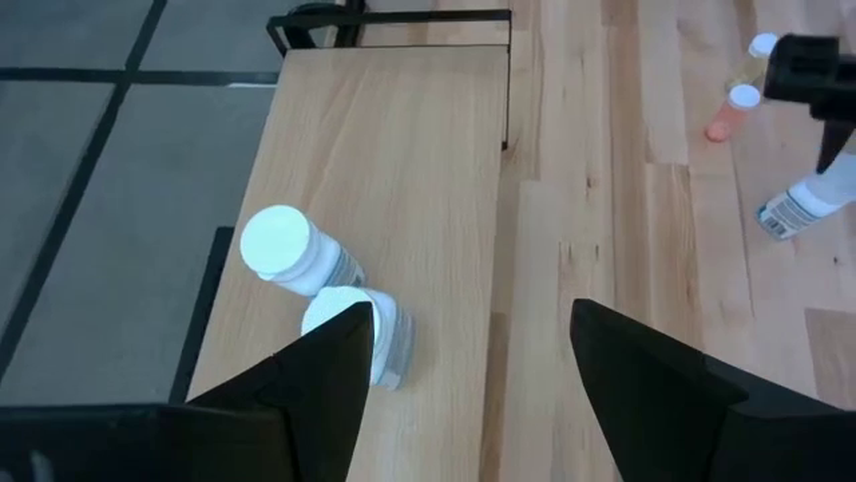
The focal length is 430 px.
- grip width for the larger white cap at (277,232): 3.8 centimetres
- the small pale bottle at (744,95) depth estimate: 41.0 centimetres
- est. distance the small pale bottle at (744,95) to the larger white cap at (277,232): 44.4 centimetres
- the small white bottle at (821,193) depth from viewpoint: 35.7 centimetres
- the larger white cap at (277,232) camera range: 22.2 centimetres
